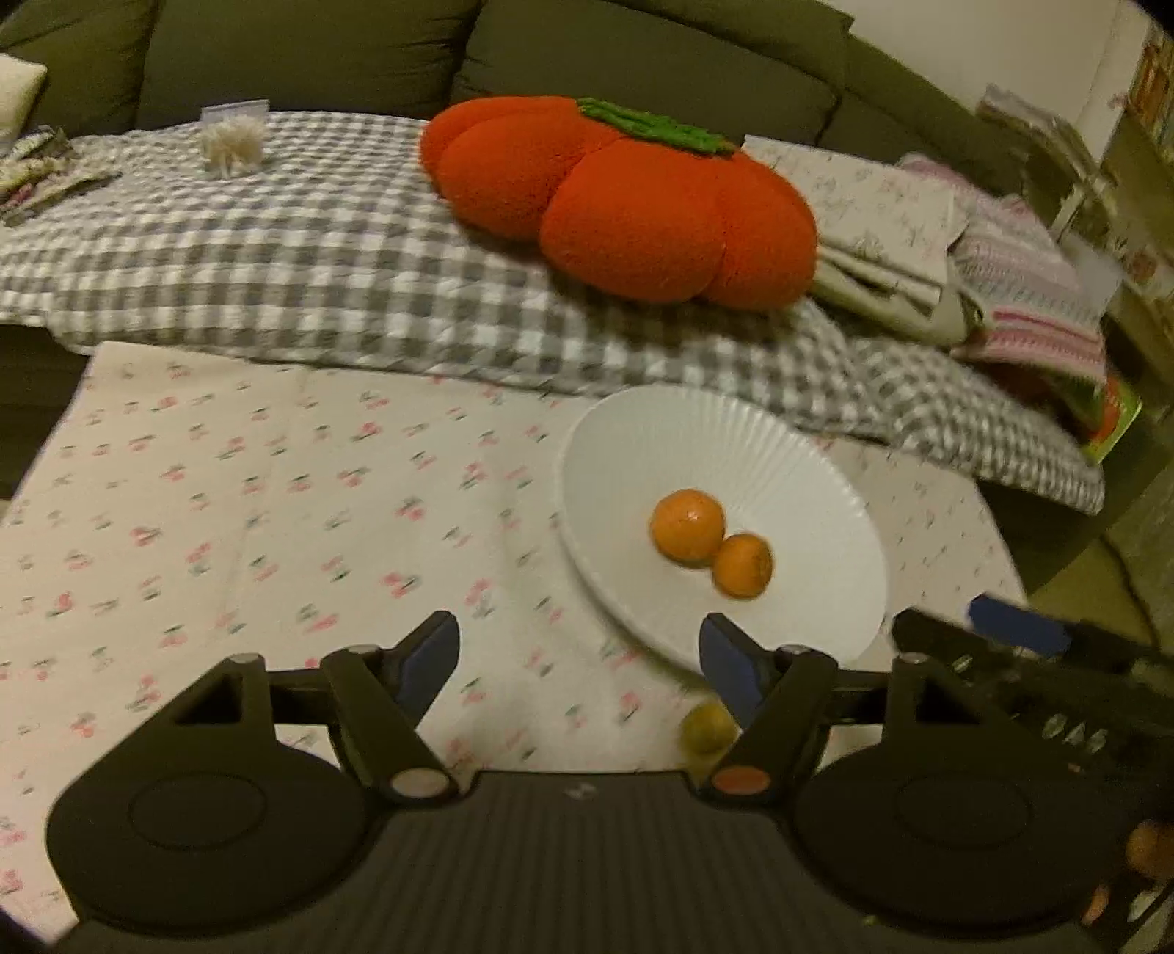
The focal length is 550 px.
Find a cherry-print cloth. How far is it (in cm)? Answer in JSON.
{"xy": [257, 514], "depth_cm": 26.2}
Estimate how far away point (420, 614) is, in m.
0.255
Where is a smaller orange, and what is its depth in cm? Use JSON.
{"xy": [743, 566], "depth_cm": 29.2}
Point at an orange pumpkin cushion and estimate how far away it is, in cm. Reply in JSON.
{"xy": [624, 199], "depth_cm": 32.4}
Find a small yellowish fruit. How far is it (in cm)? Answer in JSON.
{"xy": [706, 729], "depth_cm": 23.7}
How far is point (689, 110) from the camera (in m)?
0.661
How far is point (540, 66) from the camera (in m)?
0.624
